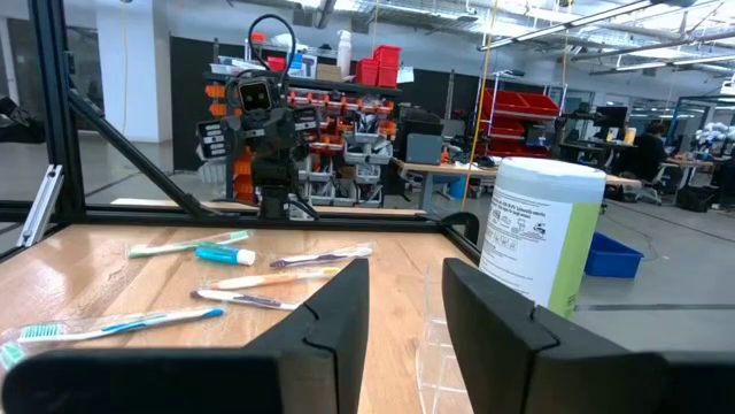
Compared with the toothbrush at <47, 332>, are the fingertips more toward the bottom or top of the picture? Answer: Top.
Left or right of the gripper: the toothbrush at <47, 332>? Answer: Left.
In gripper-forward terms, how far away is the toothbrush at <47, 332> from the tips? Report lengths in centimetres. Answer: Around 20.2 centimetres.
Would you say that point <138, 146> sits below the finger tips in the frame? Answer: No.
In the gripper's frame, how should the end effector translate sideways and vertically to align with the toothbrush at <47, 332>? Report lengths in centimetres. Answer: 33.2 centimetres to the left, then 18.9 centimetres down.
